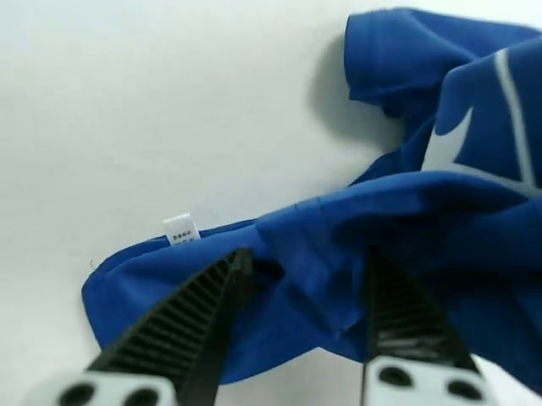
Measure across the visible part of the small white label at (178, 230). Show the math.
True size ≈ 1.6 cm
Endpoints: (166, 234), (195, 225)
Apparent size = √((195 − 166)² + (234 − 225)²) = 30 px
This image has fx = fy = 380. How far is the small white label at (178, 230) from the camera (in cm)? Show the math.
Depth = focal length × true size ÷ apparent size = 380 × 1.6 ÷ 30 = 20.3 cm
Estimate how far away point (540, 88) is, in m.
0.114
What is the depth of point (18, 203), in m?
0.205
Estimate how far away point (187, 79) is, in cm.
21.0
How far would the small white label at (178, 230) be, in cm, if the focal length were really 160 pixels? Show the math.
Depth = focal length × true size ÷ apparent size = 160 × 1.6 ÷ 30 = 8.5 cm
